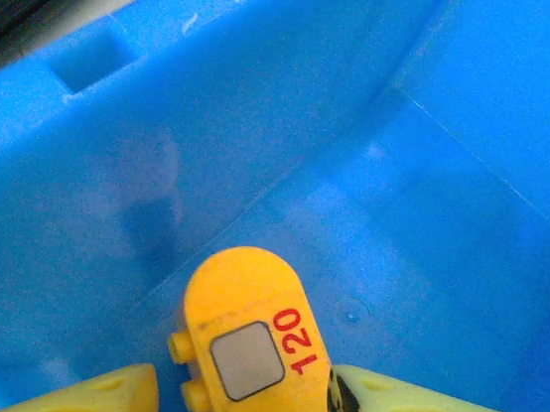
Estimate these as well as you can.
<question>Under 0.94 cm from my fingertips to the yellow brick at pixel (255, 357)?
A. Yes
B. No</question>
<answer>B</answer>
